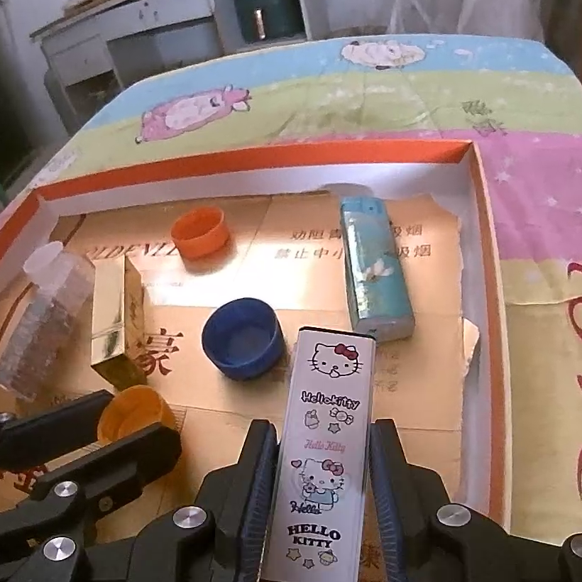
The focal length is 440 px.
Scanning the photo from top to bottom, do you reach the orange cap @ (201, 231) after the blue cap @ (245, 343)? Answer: no
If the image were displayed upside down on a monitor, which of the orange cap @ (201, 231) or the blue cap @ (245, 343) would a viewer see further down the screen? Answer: the orange cap
